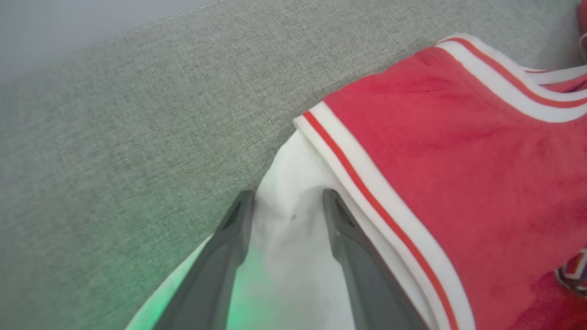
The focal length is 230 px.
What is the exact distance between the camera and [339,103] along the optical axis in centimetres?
12.2

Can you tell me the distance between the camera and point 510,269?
0.351 ft

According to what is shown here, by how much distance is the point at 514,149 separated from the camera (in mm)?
128

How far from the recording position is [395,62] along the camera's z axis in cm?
14.2

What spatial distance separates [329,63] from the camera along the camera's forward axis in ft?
0.437

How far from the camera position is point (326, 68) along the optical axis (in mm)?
132

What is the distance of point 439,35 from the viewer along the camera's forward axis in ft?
0.499

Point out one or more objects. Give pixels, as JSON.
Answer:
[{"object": "garment", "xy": [458, 174]}]
